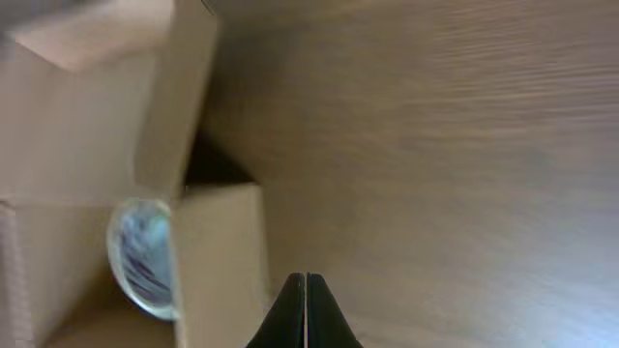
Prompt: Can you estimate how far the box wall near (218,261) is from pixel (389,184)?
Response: 5.4 inches

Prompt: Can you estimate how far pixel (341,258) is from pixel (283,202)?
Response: 2.6 inches

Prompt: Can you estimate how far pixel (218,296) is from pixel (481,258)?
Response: 7.3 inches

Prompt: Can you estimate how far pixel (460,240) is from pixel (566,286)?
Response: 2.6 inches

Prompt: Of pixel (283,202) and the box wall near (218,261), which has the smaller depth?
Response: the box wall near (218,261)

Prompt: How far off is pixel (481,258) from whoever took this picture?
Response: 8.4 inches

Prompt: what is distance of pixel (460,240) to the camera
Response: 8.5 inches

